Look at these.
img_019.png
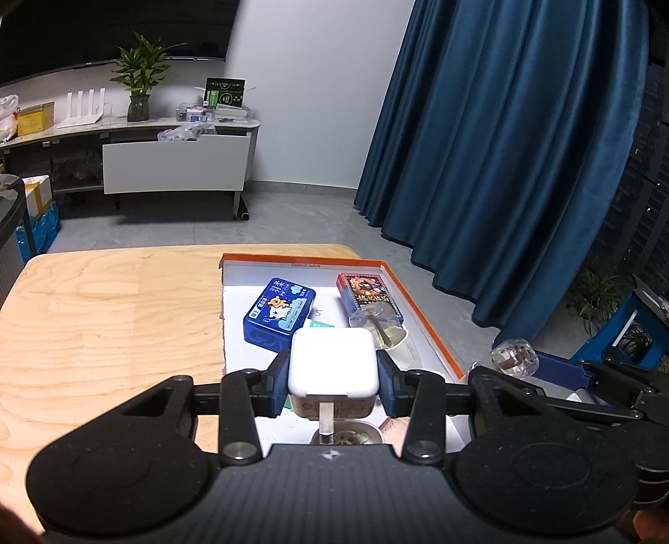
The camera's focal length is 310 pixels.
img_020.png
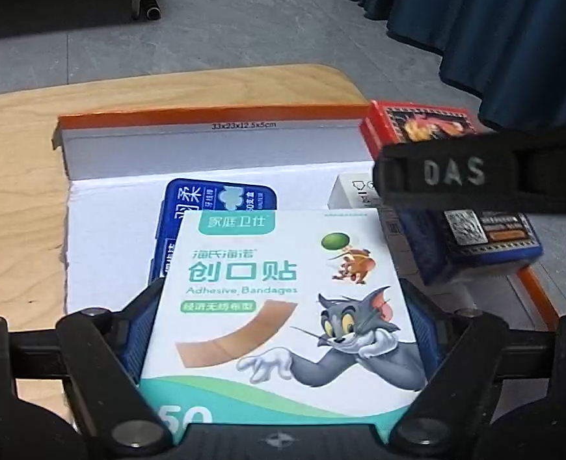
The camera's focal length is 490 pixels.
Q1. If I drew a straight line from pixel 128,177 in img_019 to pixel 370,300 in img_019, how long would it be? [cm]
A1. Somewhere around 110.4 centimeters.

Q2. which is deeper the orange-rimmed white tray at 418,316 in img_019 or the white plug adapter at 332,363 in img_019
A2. The orange-rimmed white tray is further.

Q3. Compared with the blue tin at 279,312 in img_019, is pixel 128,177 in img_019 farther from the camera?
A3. yes

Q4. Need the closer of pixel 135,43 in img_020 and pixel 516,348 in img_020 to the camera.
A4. It looks like pixel 516,348 in img_020 is nearer.

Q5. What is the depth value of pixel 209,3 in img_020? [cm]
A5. That's 129.6 centimeters.

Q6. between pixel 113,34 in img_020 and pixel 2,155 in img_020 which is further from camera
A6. Pixel 113,34 in img_020 is further.

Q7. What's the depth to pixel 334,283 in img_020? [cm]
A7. Estimated at 13.1 centimeters.

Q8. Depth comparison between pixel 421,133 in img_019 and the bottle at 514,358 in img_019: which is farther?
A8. Pixel 421,133 in img_019 is further away.

